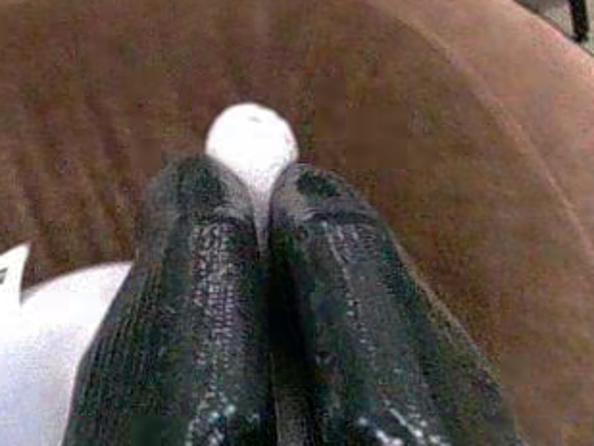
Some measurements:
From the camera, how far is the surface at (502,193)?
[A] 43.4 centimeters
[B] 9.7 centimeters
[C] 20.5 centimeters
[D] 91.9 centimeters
A
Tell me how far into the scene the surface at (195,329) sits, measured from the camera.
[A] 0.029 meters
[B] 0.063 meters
B
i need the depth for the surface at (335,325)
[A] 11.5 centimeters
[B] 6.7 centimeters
B
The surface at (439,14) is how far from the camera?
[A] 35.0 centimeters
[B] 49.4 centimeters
B
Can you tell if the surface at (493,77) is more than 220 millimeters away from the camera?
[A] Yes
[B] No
A
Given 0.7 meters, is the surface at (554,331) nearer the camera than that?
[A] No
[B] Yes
B
